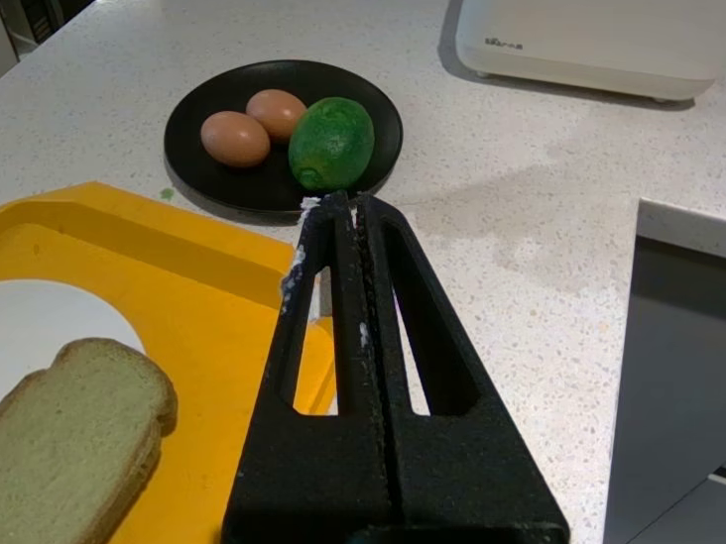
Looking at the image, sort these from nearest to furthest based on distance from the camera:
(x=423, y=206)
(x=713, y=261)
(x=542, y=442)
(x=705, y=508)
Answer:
(x=542, y=442) < (x=423, y=206) < (x=713, y=261) < (x=705, y=508)

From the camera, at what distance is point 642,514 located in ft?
3.217

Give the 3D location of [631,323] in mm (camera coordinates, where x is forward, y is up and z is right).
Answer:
(685, -51, 271)

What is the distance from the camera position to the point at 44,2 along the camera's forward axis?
6.403 ft

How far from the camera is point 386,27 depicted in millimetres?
685

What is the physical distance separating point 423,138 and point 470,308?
7.35 inches

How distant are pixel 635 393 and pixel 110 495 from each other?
62.0 centimetres

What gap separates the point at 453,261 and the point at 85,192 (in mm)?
284

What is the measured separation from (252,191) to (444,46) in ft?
0.965

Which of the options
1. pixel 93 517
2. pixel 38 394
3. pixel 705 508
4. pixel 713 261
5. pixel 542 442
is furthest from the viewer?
pixel 705 508

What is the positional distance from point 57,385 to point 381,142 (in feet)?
1.064

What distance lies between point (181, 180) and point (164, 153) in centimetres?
6.0

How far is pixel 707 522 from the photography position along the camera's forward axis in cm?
94.8

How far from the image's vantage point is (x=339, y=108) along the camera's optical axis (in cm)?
48.8

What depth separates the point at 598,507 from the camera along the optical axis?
1.241 feet

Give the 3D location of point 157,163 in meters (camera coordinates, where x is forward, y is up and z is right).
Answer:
(0.533, 0.094, -0.178)

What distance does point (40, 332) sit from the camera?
40.5cm

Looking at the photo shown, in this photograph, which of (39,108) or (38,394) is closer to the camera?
(38,394)

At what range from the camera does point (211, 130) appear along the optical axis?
50.3 cm

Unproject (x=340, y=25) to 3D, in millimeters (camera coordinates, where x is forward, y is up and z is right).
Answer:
(686, 270, -25)

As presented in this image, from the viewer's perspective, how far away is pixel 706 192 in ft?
1.812

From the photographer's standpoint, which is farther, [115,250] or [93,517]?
[115,250]

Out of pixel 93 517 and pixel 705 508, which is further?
pixel 705 508
